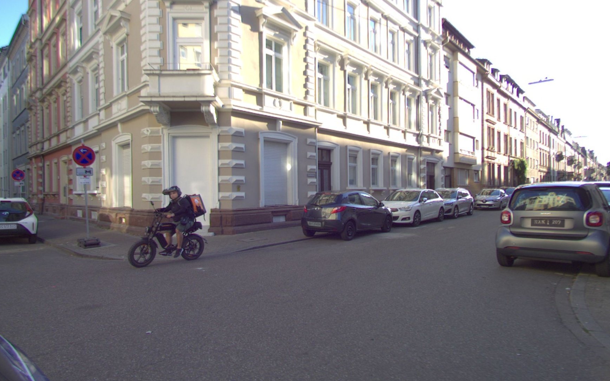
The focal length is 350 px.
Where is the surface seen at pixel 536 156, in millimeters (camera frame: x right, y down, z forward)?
(34728, -4974, 53120)

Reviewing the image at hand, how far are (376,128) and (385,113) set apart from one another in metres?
1.51

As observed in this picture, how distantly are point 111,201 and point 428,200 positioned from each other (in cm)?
1307

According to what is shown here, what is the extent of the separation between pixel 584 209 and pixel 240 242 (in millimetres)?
8004

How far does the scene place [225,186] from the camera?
38.2ft

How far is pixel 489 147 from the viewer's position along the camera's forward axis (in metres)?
34.5

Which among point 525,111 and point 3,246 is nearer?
point 3,246

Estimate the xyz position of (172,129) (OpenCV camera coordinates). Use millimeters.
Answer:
(-4420, -1961, 11514)

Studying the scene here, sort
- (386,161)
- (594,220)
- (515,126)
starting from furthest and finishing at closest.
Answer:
(515,126) > (386,161) > (594,220)

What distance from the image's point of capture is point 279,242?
10.5 m

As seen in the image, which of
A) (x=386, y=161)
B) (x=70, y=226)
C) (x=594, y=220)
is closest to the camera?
(x=594, y=220)

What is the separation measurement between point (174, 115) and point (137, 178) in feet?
8.68

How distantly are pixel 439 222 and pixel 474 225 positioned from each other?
168 centimetres

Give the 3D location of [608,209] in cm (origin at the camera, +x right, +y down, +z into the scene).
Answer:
(491, 30, 576)

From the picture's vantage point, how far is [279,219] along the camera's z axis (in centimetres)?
1327

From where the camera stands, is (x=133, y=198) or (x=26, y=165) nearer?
(x=133, y=198)

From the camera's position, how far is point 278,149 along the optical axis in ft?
44.7

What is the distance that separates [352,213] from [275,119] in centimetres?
491

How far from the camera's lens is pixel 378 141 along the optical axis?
19.1 metres

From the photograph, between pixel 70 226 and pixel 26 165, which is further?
pixel 26 165

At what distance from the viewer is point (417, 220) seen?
1390 cm

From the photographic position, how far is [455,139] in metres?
27.7

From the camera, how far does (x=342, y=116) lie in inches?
657
